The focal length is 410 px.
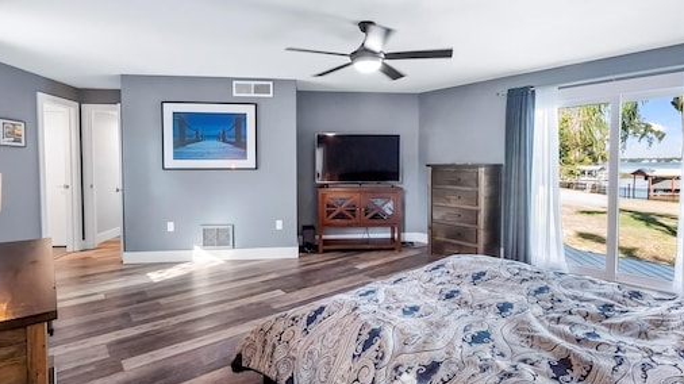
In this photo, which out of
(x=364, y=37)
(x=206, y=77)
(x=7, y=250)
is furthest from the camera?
(x=206, y=77)

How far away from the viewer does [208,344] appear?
2.75 m

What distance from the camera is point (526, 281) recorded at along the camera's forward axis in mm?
2240

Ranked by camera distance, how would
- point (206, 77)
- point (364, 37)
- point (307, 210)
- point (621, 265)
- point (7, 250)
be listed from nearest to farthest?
point (7, 250), point (364, 37), point (621, 265), point (206, 77), point (307, 210)

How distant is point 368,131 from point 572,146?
267 centimetres

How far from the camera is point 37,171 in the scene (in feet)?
15.8

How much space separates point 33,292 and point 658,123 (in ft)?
16.0

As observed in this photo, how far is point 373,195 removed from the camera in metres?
5.53

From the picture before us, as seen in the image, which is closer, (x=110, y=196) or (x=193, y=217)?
(x=193, y=217)

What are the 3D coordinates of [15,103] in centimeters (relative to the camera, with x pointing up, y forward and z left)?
(97, 456, 358)

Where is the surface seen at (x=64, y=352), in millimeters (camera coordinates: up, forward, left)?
(-1026, 2623, 1776)

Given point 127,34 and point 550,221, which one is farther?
point 550,221

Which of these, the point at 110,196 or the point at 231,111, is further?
the point at 110,196

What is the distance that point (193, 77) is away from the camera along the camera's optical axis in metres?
4.99

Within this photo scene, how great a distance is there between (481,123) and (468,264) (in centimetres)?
321

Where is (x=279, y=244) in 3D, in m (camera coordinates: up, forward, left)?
(-0.67, 5.27, 0.80)

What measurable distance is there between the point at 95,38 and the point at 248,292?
2.53 meters

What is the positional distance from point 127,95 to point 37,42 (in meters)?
1.30

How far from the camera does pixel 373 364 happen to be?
61.0 inches

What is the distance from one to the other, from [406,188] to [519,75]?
7.35ft

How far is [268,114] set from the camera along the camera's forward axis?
16.9 feet

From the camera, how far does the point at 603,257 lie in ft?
14.3

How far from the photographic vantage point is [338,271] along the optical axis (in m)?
4.61
